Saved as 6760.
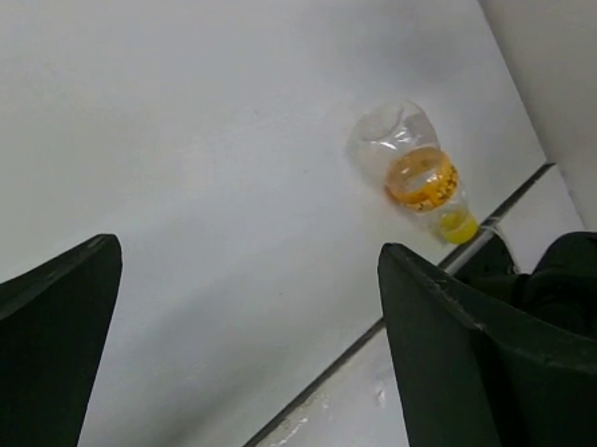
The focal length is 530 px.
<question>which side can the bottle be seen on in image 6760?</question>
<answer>right</answer>
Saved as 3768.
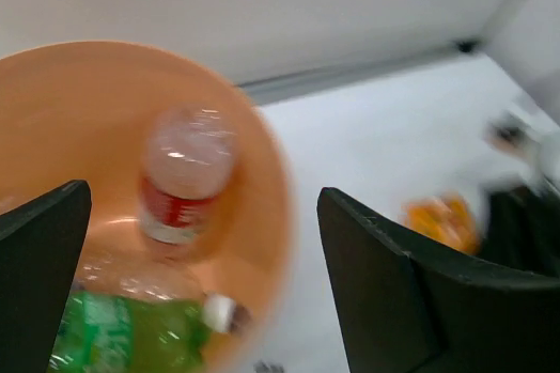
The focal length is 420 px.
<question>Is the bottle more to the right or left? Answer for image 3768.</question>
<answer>left</answer>
